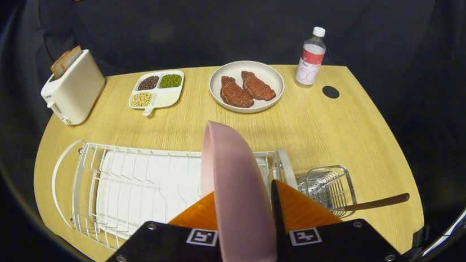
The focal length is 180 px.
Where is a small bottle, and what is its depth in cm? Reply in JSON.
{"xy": [314, 47], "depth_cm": 40.0}
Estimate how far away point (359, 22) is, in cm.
48.7
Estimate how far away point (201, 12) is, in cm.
44.9
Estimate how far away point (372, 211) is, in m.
0.241
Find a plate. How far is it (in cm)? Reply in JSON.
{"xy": [264, 72], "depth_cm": 49.8}
